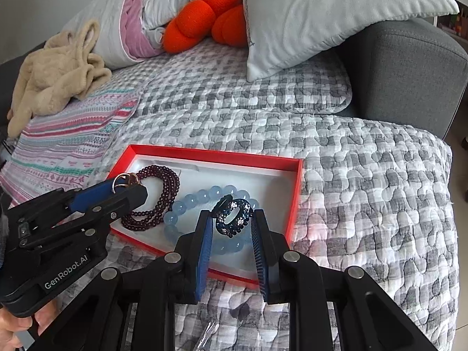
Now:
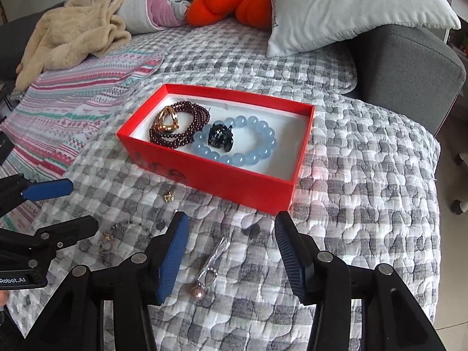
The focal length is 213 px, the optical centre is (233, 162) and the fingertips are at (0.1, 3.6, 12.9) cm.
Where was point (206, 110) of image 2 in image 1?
[176, 175]
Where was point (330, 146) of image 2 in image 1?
[328, 192]
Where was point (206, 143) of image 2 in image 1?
[178, 224]
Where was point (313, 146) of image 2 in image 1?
[308, 196]
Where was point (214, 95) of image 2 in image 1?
[184, 156]
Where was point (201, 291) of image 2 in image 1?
out of view
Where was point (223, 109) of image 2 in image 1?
[196, 171]
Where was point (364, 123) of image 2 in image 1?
[367, 152]
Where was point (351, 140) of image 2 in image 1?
[352, 179]
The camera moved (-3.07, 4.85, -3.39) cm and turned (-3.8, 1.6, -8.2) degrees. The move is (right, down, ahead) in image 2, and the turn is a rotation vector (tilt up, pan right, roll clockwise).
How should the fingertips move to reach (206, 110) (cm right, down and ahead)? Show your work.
Same point in image 1: (176, 175)
Lens distortion: small
Corrected for the turn = (176, 175) rotated by (3.8, -1.6, 8.2) degrees = (169, 152)
Disparity in y = 152 - 110 = 42 px
Pixels from centre = 152 - 162 = -10 px
Depth = (focal length * move down - pixels from centre * move ahead) / disparity = (213 * 4.85 - (-10) * (-3.39)) / 42 = (1033.05 - 33.9) / 42 = 999.15 / 42 = 23.8 cm
Right of the camera = (x - centre x) * depth / focal length = (206 - 233) * 23.8 / 213 = -3.0 cm
Down from the camera = (y - centre y) * depth / focal length = (110 - 162) * 23.8 / 213 = -5.8 cm
From the fingertips = (right, down, depth) - fingertips = (-3.0, -5.8, 23.8) - (0.1, 3.6, 12.9) = (-3.1, -9.4, 10.9) cm
Is that point where the fingertips would close? no
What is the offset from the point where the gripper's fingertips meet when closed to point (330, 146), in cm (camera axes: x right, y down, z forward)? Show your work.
Same point in image 1: (328, 192)
Lens distortion: too large to triangulate
Depth: about 23.1 cm
Right of the camera: about 11.4 cm
Down from the camera: about -1.9 cm
From the fingertips = (right, down, depth) - fingertips = (11.4, -1.9, 23.1) - (0.1, 3.6, 12.9) = (11.3, -5.5, 10.2) cm
Is that point where the fingertips would close? no
